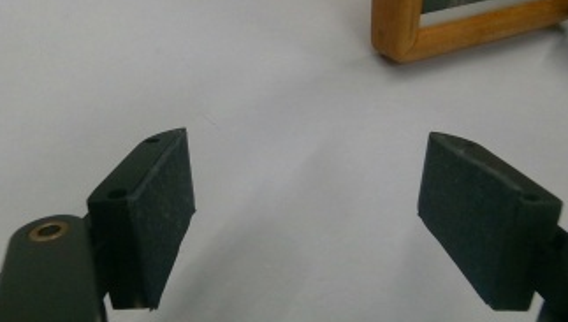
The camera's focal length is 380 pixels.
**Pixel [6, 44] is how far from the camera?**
17.1 cm

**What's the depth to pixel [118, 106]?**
15.9 cm

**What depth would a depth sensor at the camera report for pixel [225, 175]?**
14.7 cm

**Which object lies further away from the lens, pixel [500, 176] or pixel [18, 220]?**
pixel [18, 220]

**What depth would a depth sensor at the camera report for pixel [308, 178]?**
14.9 cm

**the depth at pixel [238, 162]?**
15.0 cm

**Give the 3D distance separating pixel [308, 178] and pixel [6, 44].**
14.9 cm

